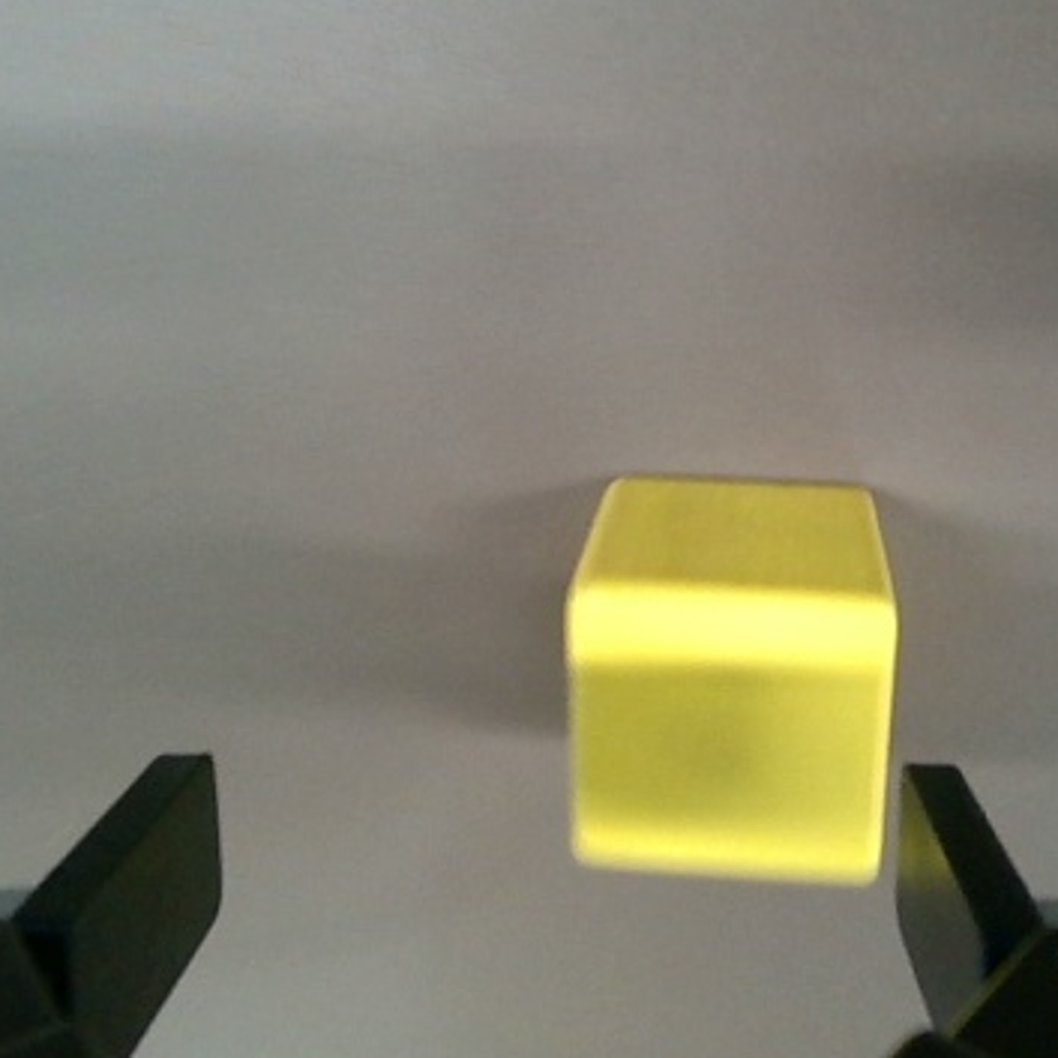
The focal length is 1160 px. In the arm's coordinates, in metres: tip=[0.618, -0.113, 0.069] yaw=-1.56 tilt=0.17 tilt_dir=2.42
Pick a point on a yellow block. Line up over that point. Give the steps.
Yellow block: at (729, 612)
Going straight down, the gripper lands at: (591, 712)
Error right in the image ≈ 0.022 m
Error up in the image ≈ 0.018 m
Image right, in the arm's axes = (cos(yaw), sin(yaw)) = (cos(-1.56), sin(-1.56)) = (0.011, -1.000)
Image up, in the arm's axes = (-sin(yaw), cos(yaw)) = (1.000, 0.011)
Move = error right × image right + error up × image up = 0.022 × (0.011, -1.000) + 0.018 × (1.000, 0.011) = (0.018, -0.022) m
New position = tip + move = (0.618, -0.113) + (0.018, -0.022) = (0.636, -0.135) m
Distance to move = √(0.018² + (-0.022)²) = 0.028 m
Lined up already (within 0.02 m)? 0.028 ≥ 0.02, so no
